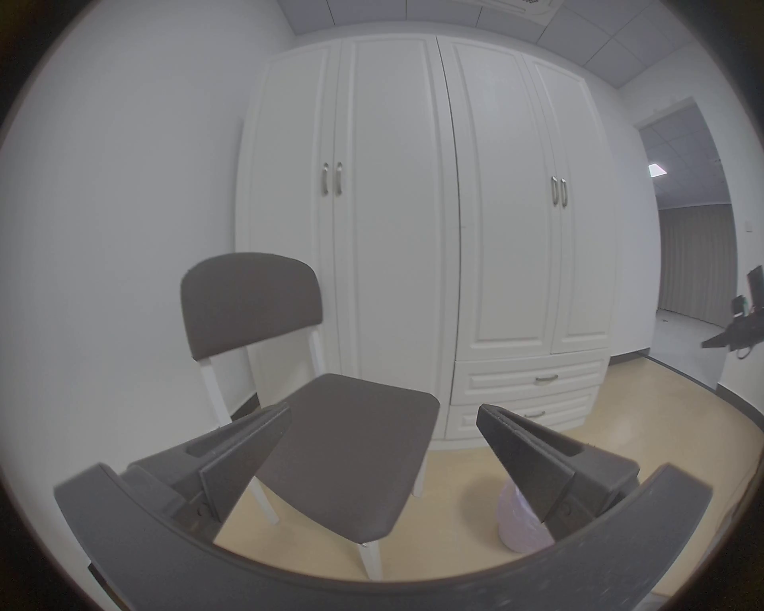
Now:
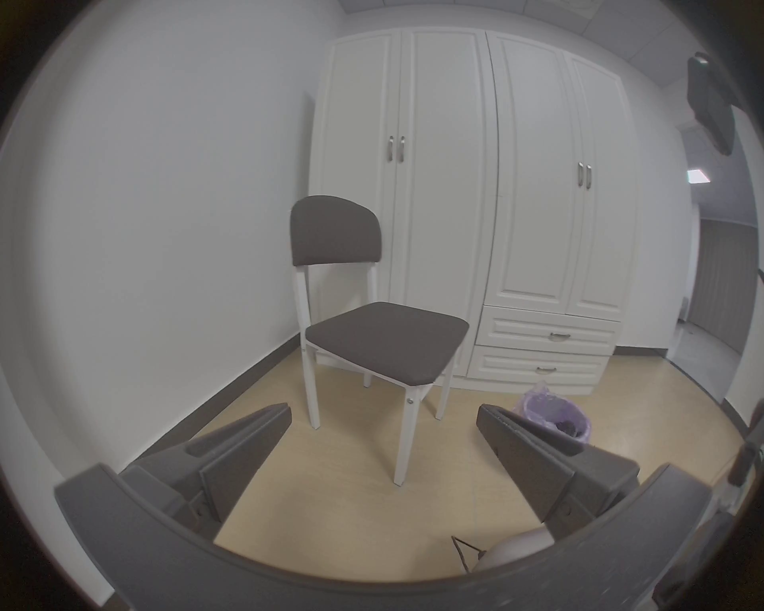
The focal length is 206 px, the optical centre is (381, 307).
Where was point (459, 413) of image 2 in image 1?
[440, 483]
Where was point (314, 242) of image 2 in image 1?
[218, 324]
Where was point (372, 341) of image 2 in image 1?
[304, 464]
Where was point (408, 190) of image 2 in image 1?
[351, 230]
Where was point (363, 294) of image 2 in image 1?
[308, 363]
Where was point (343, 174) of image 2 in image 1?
[273, 215]
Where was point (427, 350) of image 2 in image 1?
[381, 476]
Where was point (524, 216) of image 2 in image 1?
[495, 249]
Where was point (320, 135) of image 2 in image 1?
[247, 169]
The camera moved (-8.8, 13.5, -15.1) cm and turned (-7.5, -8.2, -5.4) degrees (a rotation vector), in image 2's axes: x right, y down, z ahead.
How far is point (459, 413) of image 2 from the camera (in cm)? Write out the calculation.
In image 1: (440, 483)
Lens distortion: too large to triangulate
Estimated depth ≈ 80.2 cm
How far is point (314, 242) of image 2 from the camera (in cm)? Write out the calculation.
In image 1: (218, 324)
Lens distortion: too large to triangulate
Estimated depth ≈ 53.2 cm
